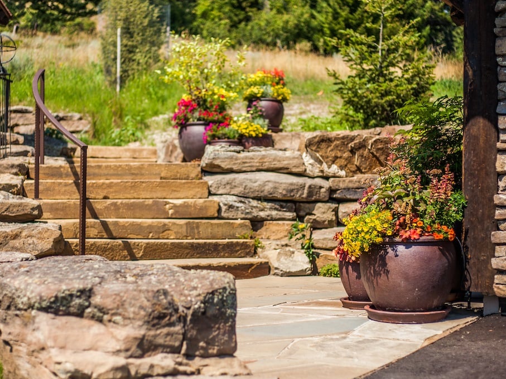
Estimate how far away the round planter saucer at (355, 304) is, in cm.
485.2
